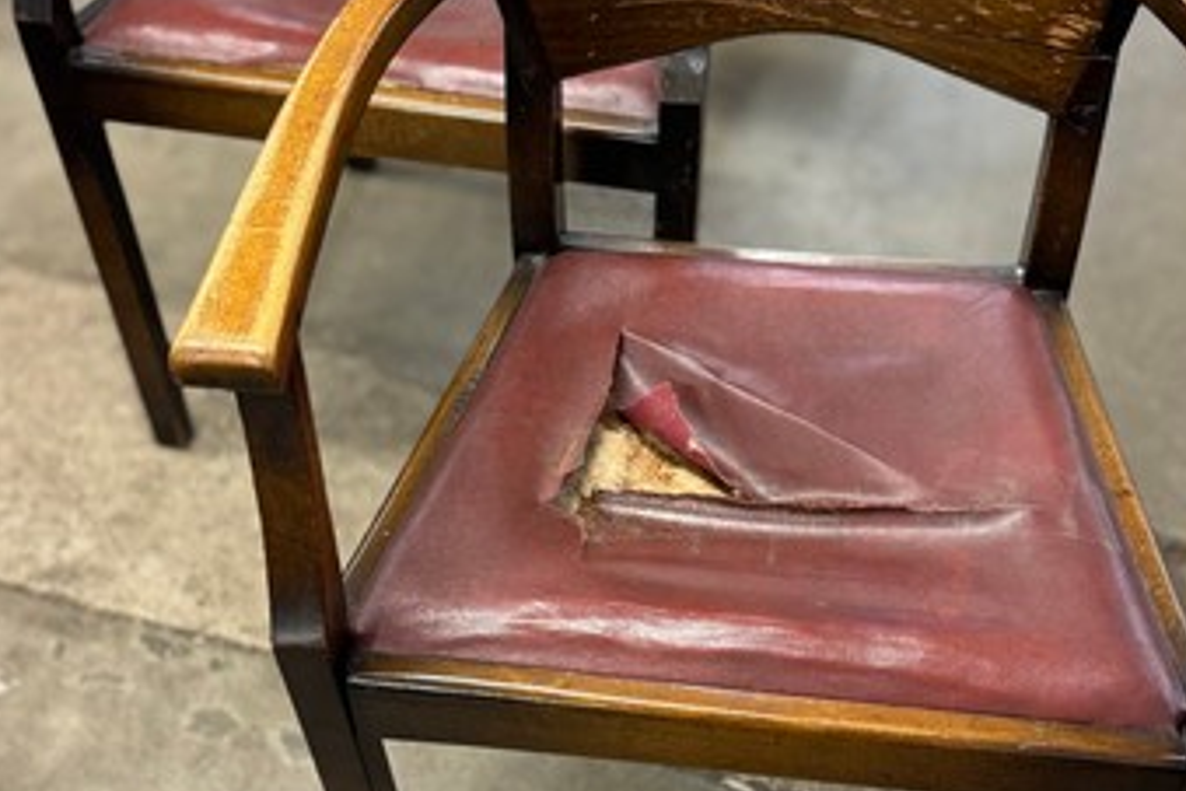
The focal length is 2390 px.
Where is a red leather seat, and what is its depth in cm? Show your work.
Position in the image: (788, 561)
Endpoints: (432, 477), (1124, 547)
Size in the image = √((1124 − 432)² + (547 − 477)²) = 696 px
Actual size ≈ 41.8 cm
Depth = focal length × actual size ÷ size in the image = 2390 × 41.8 ÷ 696 = 143.5 cm
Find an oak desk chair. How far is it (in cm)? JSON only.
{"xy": [806, 393], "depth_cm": 153.8}
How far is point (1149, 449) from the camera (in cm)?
208.4
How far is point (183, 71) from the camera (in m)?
1.756
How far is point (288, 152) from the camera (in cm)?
132.4
